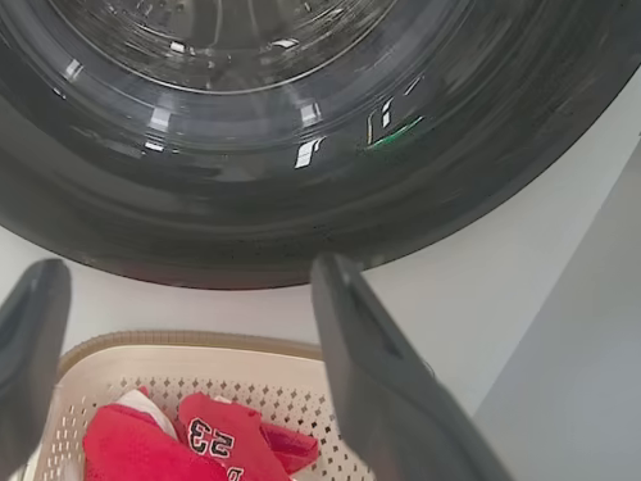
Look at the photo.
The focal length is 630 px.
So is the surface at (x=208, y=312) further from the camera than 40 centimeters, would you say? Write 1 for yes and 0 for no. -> 1
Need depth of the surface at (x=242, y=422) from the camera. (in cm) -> 49.9
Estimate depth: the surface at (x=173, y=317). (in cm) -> 52.2
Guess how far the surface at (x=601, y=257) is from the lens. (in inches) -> 41.7
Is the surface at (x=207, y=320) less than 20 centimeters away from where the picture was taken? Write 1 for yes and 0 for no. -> 0
